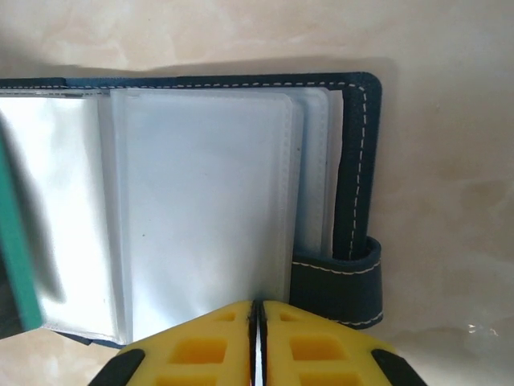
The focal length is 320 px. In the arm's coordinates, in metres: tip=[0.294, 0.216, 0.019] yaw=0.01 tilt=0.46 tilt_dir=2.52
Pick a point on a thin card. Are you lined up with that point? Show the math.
Thin card: at (16, 241)
Spot straight below the gripper: (270, 300)
Offset right in the image ≈ -0.092 m
Offset up in the image ≈ 0.015 m
Image right, in the arm's axes = (cos(yaw), sin(yaw)) = (cos(0.01), sin(0.01)) = (1.000, 0.010)
Image up, in the arm's axes = (-sin(yaw), cos(yaw)) = (-0.010, 1.000)
Move = offset right * image right + offset up * image up = -0.092 * (1.000, 0.010) + 0.015 * (-0.010, 1.000) = (-0.092, 0.014) m
Goal = tip + move = (0.294, 0.216) + (-0.092, 0.014) = (0.202, 0.230) m
Distance to move = sqrt((-0.092)^2 + 0.014^2) = 0.093 m
Lined up (within 0.02 m)? 0.093 >= 0.02, so no
